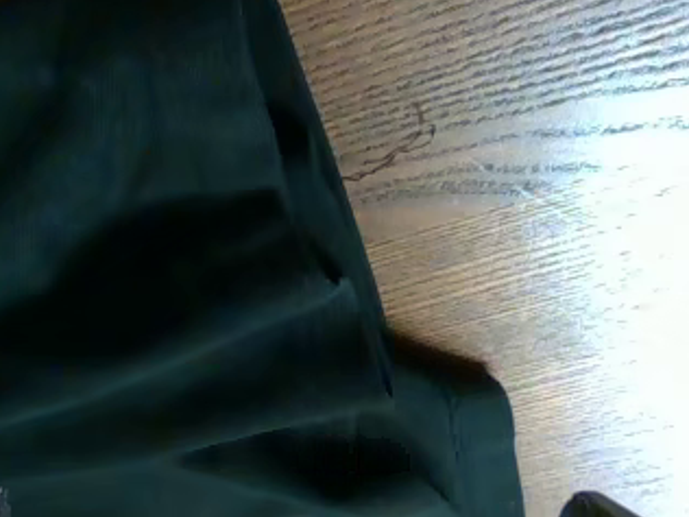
Is pixel (461,476) farther from the camera than pixel (472,42), or is it the other way around? -> Pixel (461,476).
Is pixel (360,193) farther from the camera than pixel (341,439), or is it the other way around? -> Pixel (341,439).
Is pixel (347,265) farther from the camera than pixel (27,169), or is it the other way around? -> Pixel (347,265).
Depth of pixel (35,317) from the viewer? -> About 7.0 inches.
